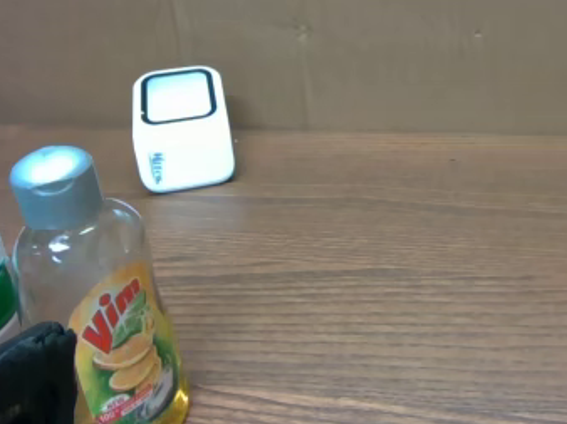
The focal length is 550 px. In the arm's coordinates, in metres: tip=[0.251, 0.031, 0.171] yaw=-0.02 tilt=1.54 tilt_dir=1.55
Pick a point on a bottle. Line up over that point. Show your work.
Bottle: at (83, 255)
Going straight down, the gripper lands: below the picture
Gap right in the picture: about -0.122 m
Gap up in the picture: about 0.117 m
Picture right, in the arm's axes = (cos(yaw), sin(yaw)) = (cos(-0.02), sin(-0.02)) = (1.000, -0.020)
Picture up, in the arm's axes = (-sin(yaw), cos(yaw)) = (0.020, 1.000)
Move = gap right * picture right + gap up * picture up = -0.122 * (1.000, -0.020) + 0.117 * (0.020, 1.000) = (-0.120, 0.119) m
Goal = tip + move = (0.251, 0.031) + (-0.120, 0.119) = (0.131, 0.150) m
Distance to move = sqrt((-0.120)^2 + 0.119^2) = 0.169 m
Already lined up (within 0.02 m)? 0.169 >= 0.02, so no
